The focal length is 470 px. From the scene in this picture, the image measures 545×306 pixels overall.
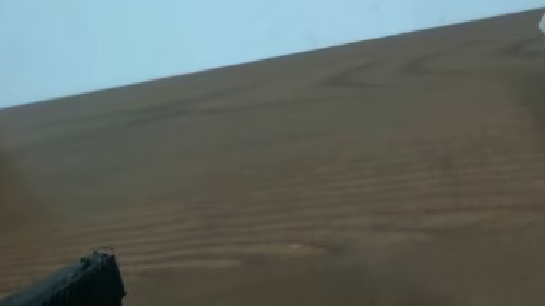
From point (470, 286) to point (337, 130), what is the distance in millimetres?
206

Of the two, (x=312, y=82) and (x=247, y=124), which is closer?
(x=247, y=124)

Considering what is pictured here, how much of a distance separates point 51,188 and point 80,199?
5.2 cm

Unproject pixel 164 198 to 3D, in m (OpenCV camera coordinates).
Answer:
(-0.093, 0.039, 0.432)

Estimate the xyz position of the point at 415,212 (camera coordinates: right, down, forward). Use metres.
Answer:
(0.103, 0.043, 0.331)

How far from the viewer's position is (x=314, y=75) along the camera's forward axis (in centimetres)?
54.8

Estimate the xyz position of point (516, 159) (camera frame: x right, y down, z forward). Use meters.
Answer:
(0.190, 0.006, 0.344)

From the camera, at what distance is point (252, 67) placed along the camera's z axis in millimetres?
614

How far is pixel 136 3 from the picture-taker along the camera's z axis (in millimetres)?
594

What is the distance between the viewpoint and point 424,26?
0.568m

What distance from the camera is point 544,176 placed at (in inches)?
12.70

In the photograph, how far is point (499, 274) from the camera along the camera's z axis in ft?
0.894

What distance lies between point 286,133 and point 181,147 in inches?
4.36

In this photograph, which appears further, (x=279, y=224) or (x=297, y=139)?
(x=297, y=139)

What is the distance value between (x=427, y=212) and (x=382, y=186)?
0.046 metres

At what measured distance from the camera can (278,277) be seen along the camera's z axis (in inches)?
12.65

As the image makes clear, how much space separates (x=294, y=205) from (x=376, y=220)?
7.0cm

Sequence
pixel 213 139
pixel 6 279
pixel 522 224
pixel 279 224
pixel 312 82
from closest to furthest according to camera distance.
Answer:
pixel 522 224
pixel 279 224
pixel 6 279
pixel 213 139
pixel 312 82

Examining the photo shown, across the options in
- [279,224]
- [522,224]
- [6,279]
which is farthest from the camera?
[6,279]

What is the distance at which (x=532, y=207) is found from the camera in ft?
1.000

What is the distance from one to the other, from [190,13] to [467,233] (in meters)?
0.437

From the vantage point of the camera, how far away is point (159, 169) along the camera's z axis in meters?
0.472

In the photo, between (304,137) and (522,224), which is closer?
(522,224)
